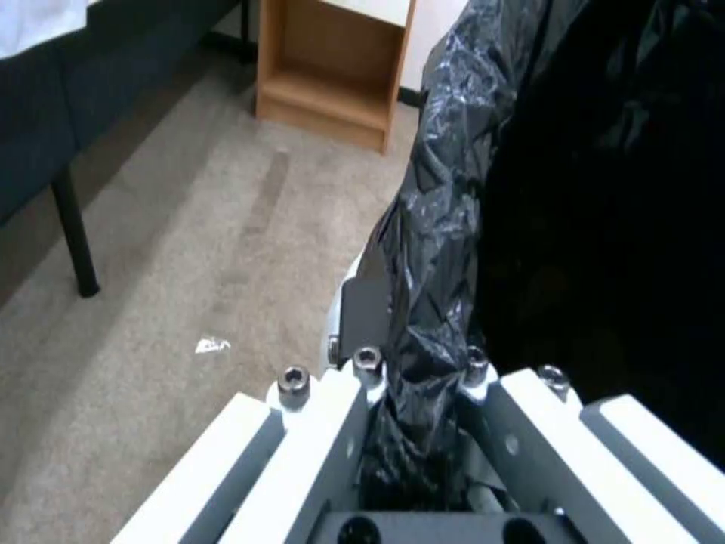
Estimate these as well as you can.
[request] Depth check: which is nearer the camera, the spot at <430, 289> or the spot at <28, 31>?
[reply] That would be the spot at <430, 289>.
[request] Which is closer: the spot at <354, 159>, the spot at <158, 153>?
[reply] The spot at <158, 153> is in front.
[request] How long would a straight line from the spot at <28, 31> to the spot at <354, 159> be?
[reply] ~78.3 centimetres
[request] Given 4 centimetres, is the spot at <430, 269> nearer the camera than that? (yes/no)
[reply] No.
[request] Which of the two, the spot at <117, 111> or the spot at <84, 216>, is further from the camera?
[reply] My answer is the spot at <84, 216>.
